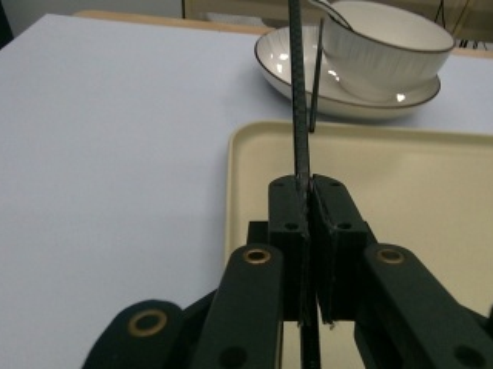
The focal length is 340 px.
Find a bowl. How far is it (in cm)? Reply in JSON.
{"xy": [385, 56], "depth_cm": 26.0}
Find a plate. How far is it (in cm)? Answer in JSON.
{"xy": [338, 103], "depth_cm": 26.1}
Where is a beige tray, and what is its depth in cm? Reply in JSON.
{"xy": [481, 200], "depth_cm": 24.1}
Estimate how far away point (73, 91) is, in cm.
28.3
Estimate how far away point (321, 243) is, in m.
0.086
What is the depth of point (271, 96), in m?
0.319
